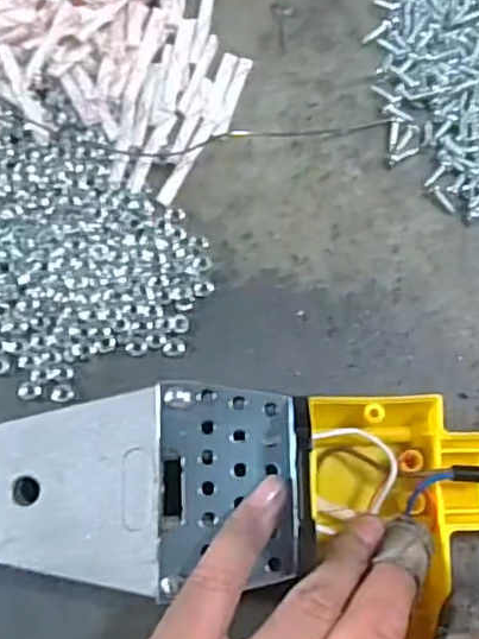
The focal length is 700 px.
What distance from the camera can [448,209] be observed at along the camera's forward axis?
0.921ft

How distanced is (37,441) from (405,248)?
15.4 cm

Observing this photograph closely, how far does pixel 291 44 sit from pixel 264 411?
0.159 m

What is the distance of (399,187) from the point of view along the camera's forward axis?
0.937 ft

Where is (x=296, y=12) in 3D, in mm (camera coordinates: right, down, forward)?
(25, -129, 304)

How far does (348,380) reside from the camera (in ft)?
0.876

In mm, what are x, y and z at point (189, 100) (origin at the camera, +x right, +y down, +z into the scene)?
(-19, -87, 291)

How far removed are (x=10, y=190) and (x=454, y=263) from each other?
0.568 ft

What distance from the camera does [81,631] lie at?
25.1 cm

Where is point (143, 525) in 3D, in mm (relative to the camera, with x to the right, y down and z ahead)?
(-31, 67, 231)

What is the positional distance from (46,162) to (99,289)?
54 mm

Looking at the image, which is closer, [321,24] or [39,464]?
[39,464]

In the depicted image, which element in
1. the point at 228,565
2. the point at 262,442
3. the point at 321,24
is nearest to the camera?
the point at 228,565

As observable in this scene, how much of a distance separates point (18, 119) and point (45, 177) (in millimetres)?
25

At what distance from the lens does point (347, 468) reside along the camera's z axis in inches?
10.20

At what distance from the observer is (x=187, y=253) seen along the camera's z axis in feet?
0.915

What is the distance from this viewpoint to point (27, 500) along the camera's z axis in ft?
0.772

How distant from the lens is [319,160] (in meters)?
0.289

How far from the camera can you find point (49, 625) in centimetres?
25.2

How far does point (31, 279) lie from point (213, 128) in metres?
0.092

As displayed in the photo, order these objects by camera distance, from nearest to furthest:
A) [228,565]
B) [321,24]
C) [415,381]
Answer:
[228,565] → [415,381] → [321,24]

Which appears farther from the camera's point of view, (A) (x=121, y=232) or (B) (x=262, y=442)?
(A) (x=121, y=232)

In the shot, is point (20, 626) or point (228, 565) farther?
point (20, 626)
